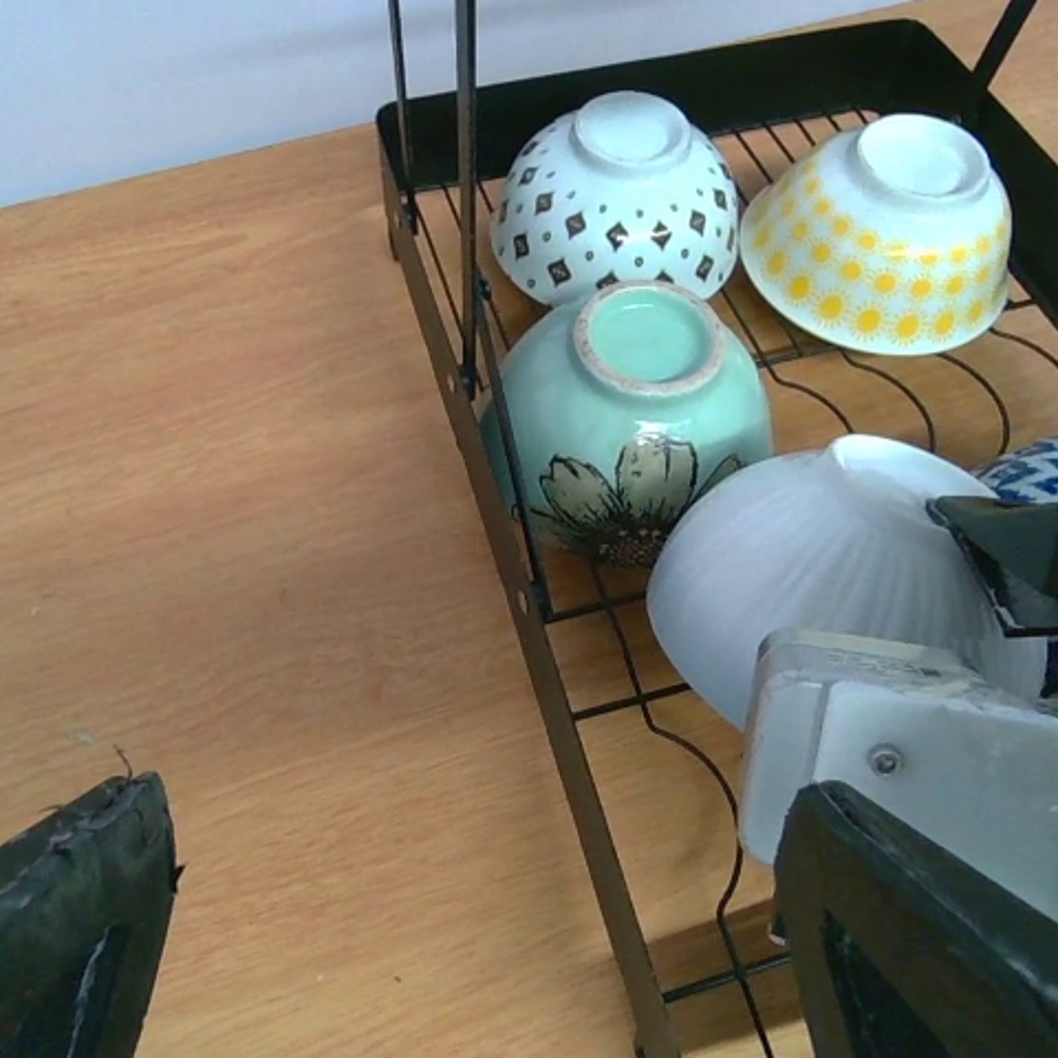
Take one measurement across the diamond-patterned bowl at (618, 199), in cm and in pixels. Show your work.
Physical size ≈ 10.4 cm
Edge pixels: (500, 202), (737, 191)
Size in the image = √((737 − 500)² + (202 − 191)²) = 237 px
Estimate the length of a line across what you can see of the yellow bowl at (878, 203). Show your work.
Physical size ≈ 9.8 cm
Edge pixels: (876, 120), (876, 353)
Size in the image = 353 − 120 = 233 px
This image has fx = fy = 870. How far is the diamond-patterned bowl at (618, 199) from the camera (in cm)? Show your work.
Distance = focal length × physical size / size in the image = 870 × 10.4 / 237 = 38.2 cm
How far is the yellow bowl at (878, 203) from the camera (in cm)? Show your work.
Distance = focal length × physical size / size in the image = 870 × 9.8 / 233 = 36.6 cm
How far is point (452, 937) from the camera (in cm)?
28.8
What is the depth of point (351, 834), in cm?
30.4
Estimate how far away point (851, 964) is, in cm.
8.0
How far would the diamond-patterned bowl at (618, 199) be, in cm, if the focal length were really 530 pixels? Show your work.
Distance = focal length × physical size / size in the image = 530 × 10.4 / 237 = 23.3 cm
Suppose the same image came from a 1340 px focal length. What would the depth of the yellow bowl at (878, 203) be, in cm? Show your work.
Distance = focal length × physical size / size in the image = 1340 × 9.8 / 233 = 56.4 cm
